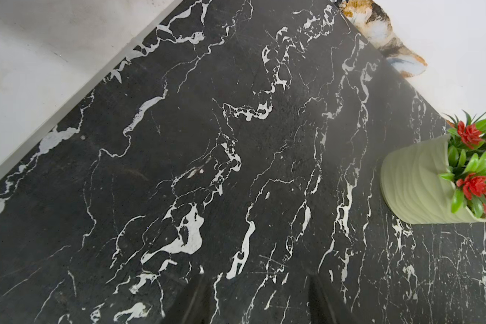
### What is the current distance between the fingertips and the green flower pot located at column 419, row 194? No need to be exact. Tell me briefly.
About 27 cm straight-line.

